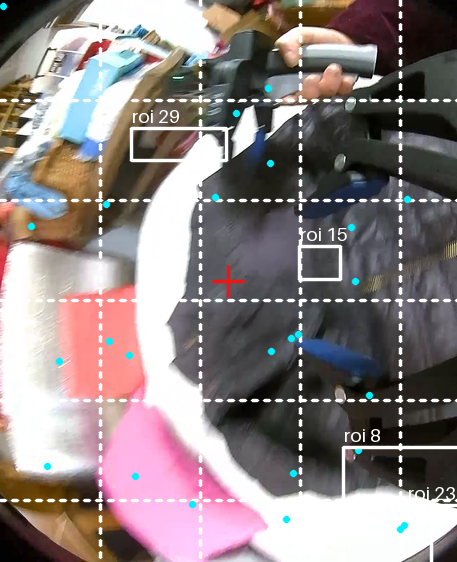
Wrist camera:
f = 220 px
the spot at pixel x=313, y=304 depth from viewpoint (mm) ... 221
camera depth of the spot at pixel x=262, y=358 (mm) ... 264
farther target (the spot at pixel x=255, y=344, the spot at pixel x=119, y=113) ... spot at pixel x=119, y=113
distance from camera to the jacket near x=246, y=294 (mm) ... 296
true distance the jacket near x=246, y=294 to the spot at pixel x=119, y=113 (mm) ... 568
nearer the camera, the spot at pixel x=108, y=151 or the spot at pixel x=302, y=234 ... spot at pixel x=302, y=234
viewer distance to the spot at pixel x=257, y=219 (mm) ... 297
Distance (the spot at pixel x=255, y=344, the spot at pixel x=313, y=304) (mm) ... 97
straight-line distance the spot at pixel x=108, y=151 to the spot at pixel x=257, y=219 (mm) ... 535
